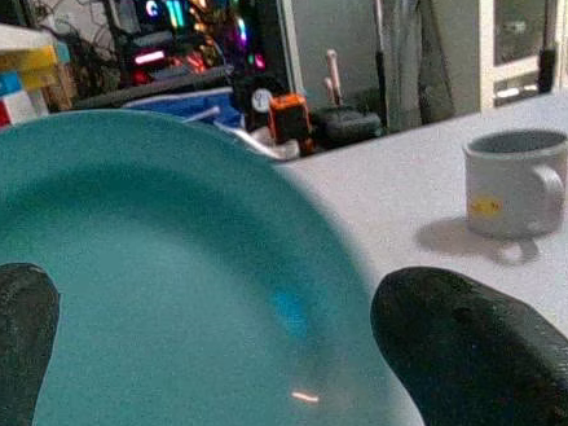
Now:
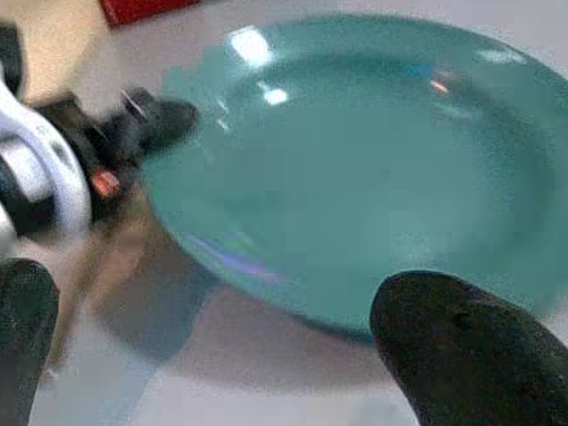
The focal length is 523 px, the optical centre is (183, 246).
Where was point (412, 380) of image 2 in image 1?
on the gripper
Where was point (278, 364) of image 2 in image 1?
out of view
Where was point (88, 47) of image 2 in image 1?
out of view
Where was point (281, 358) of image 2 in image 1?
out of view
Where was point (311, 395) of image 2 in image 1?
out of view
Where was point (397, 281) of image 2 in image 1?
on the gripper
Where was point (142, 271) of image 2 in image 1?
out of view
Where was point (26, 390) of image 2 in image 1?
on the gripper
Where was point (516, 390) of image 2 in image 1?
on the gripper
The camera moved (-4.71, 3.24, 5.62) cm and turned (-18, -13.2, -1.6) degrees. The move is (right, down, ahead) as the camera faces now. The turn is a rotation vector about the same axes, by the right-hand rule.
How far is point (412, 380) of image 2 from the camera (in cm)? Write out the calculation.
Same point in image 1: it moves with the camera, so can't triangulate
Depth by eye ≈ 8.7 cm
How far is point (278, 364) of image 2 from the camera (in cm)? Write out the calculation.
Same point in image 1: out of view, so can't triangulate
Depth by eye ≈ 22.2 cm
